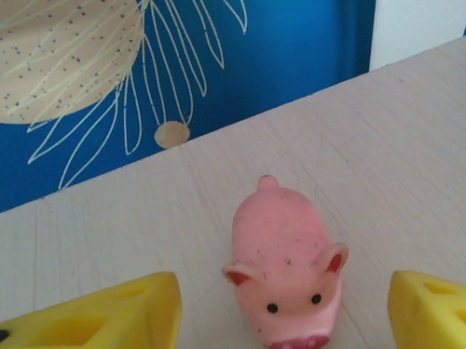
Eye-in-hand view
fingertips to the end pig at (282, 252) along approach axis (cm): 0.6
vertical aim offset for the end pig at (282, 252), gripper frame (cm; count up as positive): 0.7
